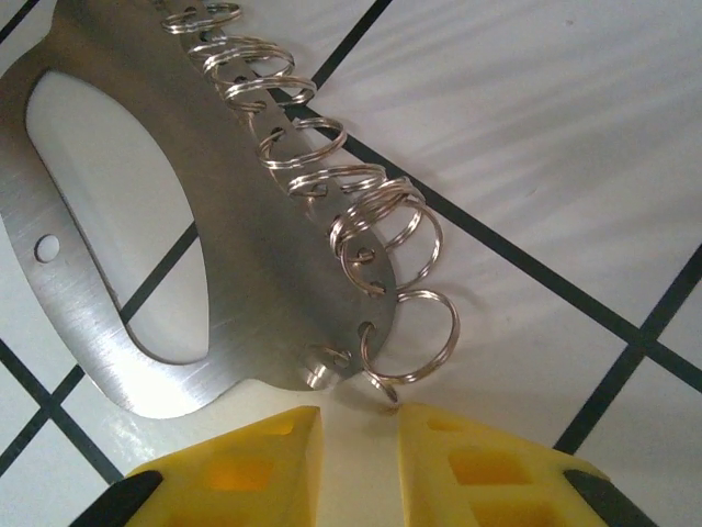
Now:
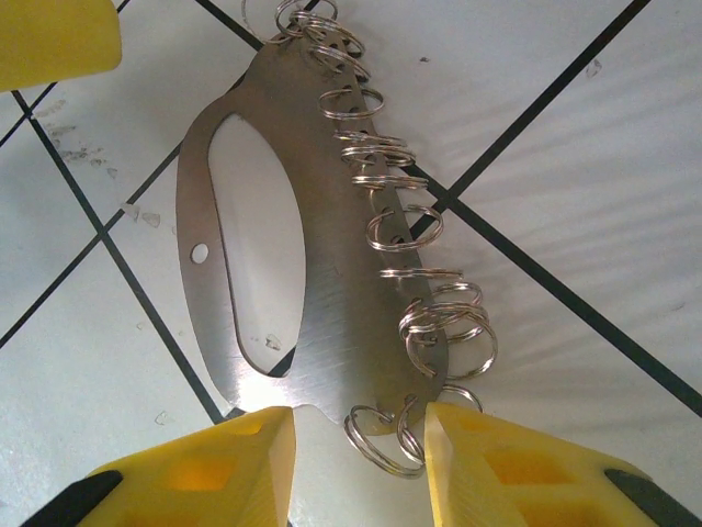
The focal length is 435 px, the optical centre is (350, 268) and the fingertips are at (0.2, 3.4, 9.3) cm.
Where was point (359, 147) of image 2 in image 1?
[220, 54]
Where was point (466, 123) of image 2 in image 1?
[315, 19]
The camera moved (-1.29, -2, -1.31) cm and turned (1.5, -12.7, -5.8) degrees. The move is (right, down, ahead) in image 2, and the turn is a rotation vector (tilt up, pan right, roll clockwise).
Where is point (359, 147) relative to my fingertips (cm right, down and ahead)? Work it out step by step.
Same point in image 1: (220, 54)
Lens distortion: small
With the camera's turn undone = (220, 54) rotated by (-1.5, 12.7, 5.8) degrees = (341, 68)
Disparity in y = 68 - 147 = -79 px
Pixels from centre = 68 - 268 = -200 px
Depth = (focal length · move down - pixels from centre · move ahead) / disparity = (435 · (-2) - (-200) · (-1.31)) / (-79) = (-870 - 262) / (-79) = -1132 / (-79) = 14.3 cm
Right of the camera = (x - centre x) · depth / focal length = (359 - 350) · 14.3 / 435 = 0.3 cm
Down from the camera = (y - centre y) · depth / focal length = (147 - 268) · 14.3 / 435 = -4.0 cm
From the fingertips = (right, down, depth) - fingertips = (0.3, -4.0, 14.3) - (0.2, 3.4, 9.3) = (0.1, -7.4, 5.0) cm
Is that point where the fingertips would close? no
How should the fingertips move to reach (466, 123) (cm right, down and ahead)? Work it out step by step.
Same point in image 1: (315, 19)
Lens distortion: small
With the camera's turn undone = (315, 19) rotated by (-1.5, 12.7, 5.8) degrees = (436, 33)
Disparity in y = 33 - 123 = -90 px
Pixels from centre = 33 - 268 = -235 px
Depth = (focal length · move down - pixels from centre · move ahead) / disparity = (435 · (-2) - (-235) · (-1.31)) / (-90) = (-870 - 307.85) / (-90) = -1177.85 / (-90) = 13.1 cm
Right of the camera = (x - centre x) · depth / focal length = (466 - 350) · 13.1 / 435 = 3.5 cm
Down from the camera = (y - centre y) · depth / focal length = (123 - 268) · 13.1 / 435 = -4.4 cm
From the fingertips = (right, down, depth) - fingertips = (3.5, -4.4, 13.1) - (0.2, 3.4, 9.3) = (3.3, -7.8, 3.8) cm
Is that point where the fingertips would close? no
